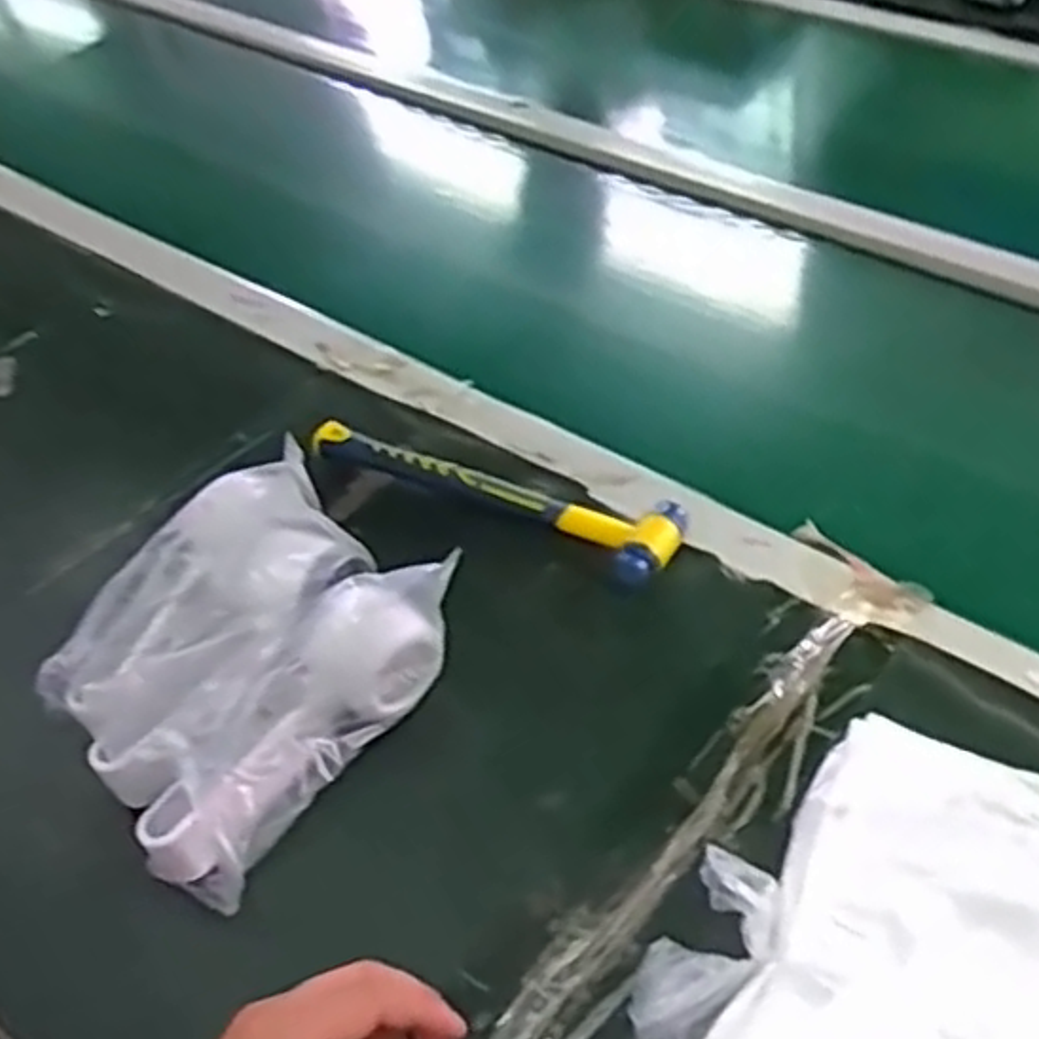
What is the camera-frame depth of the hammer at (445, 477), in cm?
68.7
